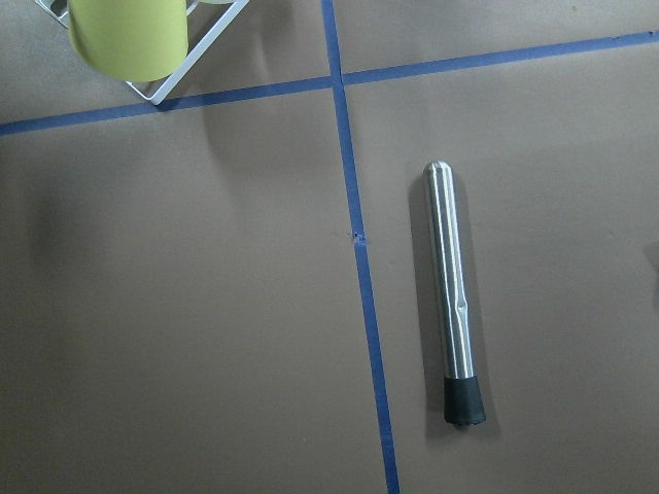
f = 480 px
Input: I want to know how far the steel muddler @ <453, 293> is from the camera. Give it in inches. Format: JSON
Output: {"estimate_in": 14.9}
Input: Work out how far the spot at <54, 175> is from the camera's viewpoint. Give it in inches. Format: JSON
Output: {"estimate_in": 15.9}
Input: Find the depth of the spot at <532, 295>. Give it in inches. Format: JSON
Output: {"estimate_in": 15.5}
